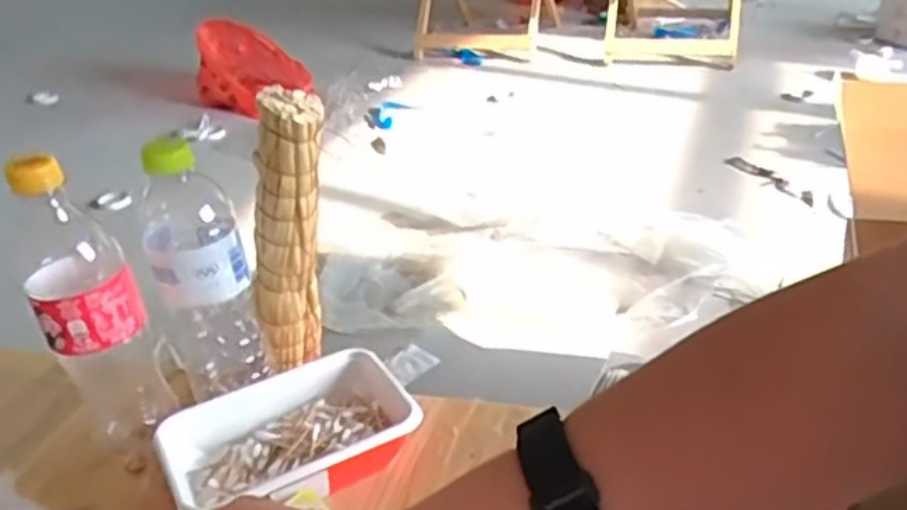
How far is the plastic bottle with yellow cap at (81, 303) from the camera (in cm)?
56.8
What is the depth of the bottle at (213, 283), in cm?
60.7
